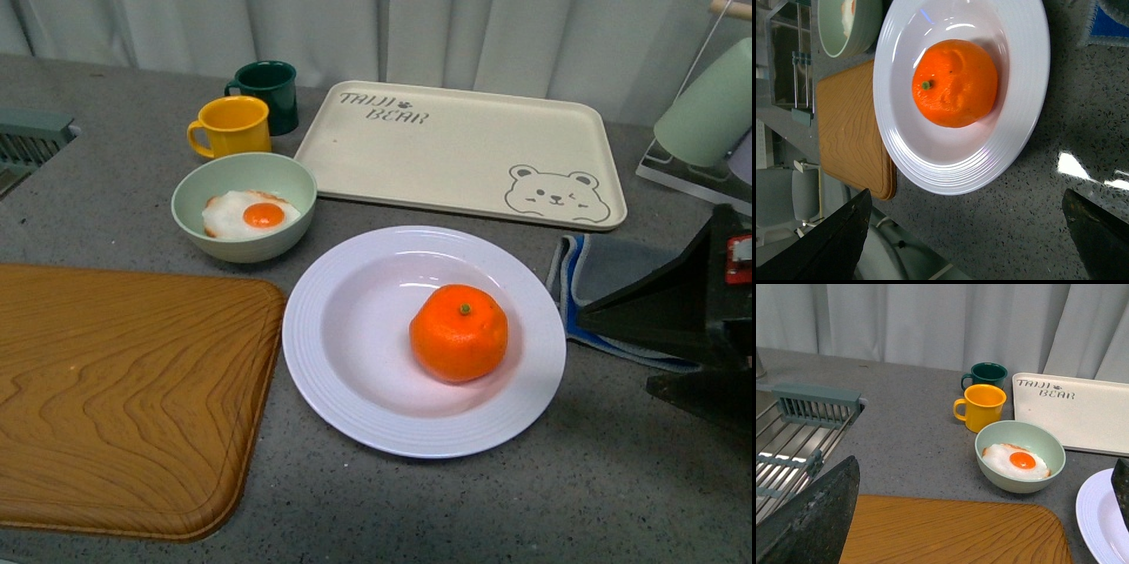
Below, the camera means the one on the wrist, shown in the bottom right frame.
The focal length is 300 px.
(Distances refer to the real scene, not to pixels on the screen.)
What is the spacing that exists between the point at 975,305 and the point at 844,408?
0.37 meters

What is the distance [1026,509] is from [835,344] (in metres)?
0.64

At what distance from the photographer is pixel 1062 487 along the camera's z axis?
1.510 feet

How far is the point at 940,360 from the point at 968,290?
183 mm

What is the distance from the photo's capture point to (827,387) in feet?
2.20

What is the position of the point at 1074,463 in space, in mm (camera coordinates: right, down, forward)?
(222, 67, 505)

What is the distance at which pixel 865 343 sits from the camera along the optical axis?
2.547 feet

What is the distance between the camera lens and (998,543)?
1.207ft

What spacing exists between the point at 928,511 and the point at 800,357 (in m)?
0.61

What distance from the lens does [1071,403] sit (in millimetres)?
653

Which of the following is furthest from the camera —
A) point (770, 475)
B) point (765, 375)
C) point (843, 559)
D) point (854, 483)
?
point (765, 375)

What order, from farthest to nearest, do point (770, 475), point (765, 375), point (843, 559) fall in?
point (765, 375) → point (770, 475) → point (843, 559)

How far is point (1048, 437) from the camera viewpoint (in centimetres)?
47.5

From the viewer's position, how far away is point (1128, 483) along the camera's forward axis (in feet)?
0.29

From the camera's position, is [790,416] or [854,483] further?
[790,416]

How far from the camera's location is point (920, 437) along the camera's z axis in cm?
54.9

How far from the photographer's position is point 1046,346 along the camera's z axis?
27.53 inches

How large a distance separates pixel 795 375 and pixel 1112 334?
738 millimetres

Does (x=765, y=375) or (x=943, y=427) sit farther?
(x=765, y=375)

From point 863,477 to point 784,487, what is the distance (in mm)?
151

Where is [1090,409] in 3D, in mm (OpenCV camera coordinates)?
(320, -32, 638)

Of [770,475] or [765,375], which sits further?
[765,375]

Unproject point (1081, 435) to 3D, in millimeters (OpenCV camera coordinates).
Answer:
(263, 22, 562)
